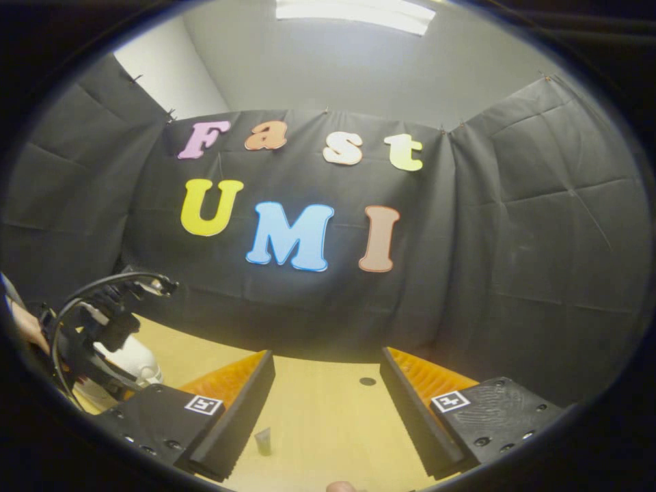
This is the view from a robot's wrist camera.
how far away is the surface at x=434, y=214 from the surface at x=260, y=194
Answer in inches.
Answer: 29.2 in.
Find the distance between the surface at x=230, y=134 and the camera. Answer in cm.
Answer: 96.6 cm.
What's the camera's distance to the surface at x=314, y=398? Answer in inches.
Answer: 16.9 in.
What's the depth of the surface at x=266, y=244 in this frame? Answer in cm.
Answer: 84.3 cm.
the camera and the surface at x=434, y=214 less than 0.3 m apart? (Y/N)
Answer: N.
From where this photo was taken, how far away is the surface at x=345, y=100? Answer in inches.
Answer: 81.0 in.
